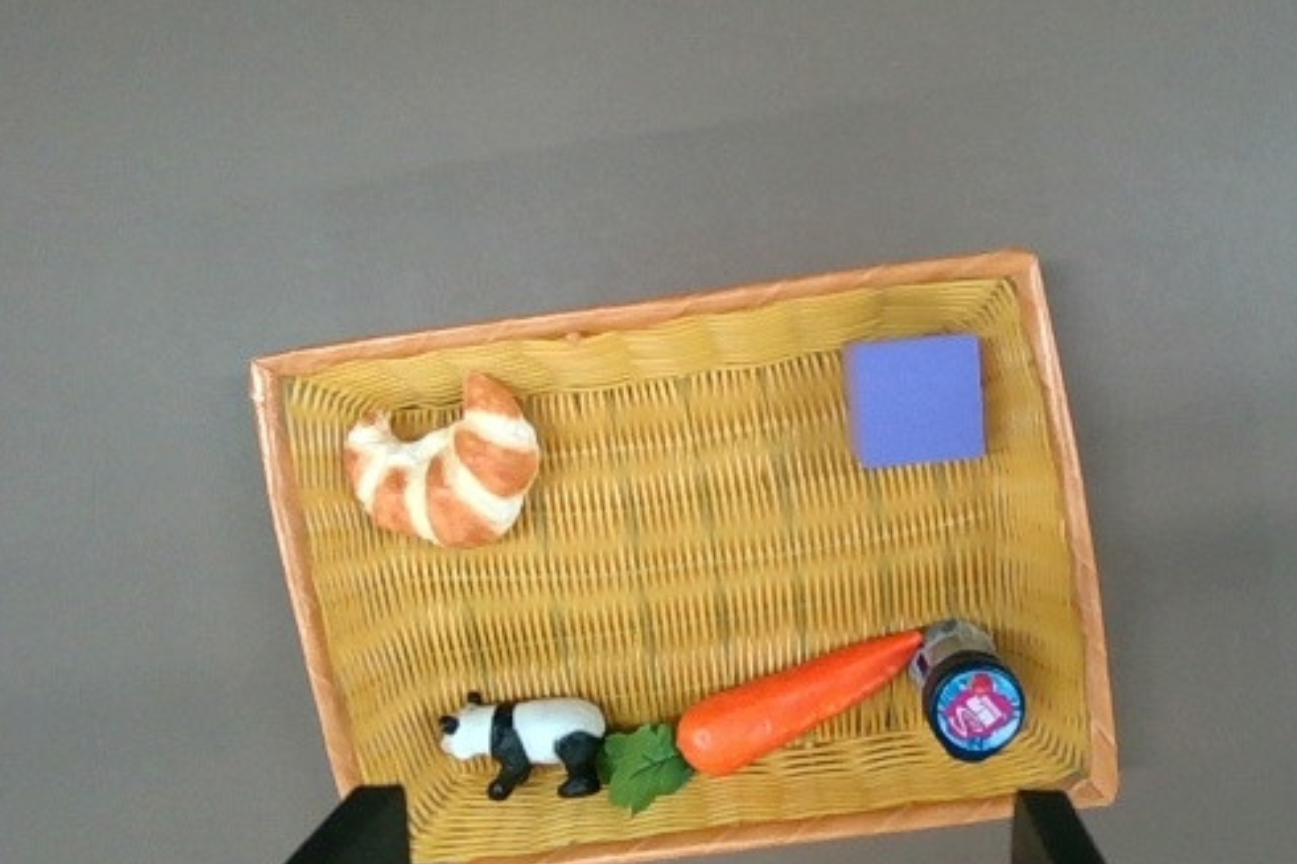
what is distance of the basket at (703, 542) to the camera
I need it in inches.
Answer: about 22.3 inches
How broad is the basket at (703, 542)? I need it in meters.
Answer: about 0.278 meters
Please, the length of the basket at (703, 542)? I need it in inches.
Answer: about 15.6 inches
